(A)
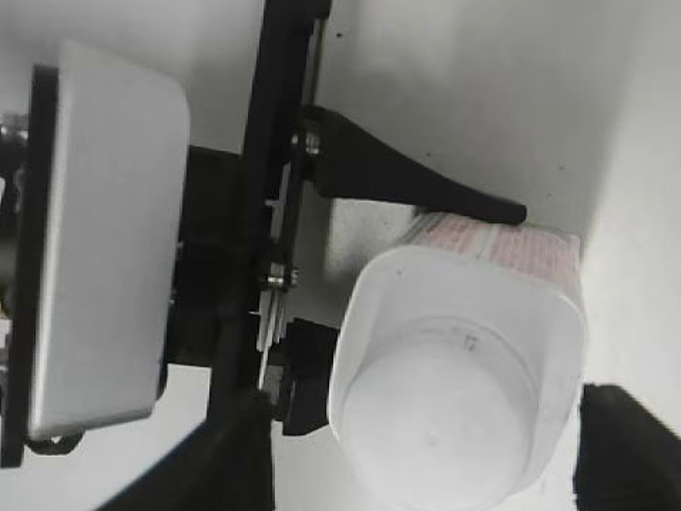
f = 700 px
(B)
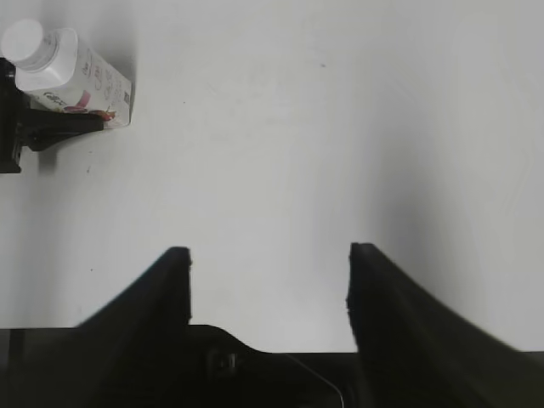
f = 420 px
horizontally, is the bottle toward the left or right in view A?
right
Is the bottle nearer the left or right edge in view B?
left
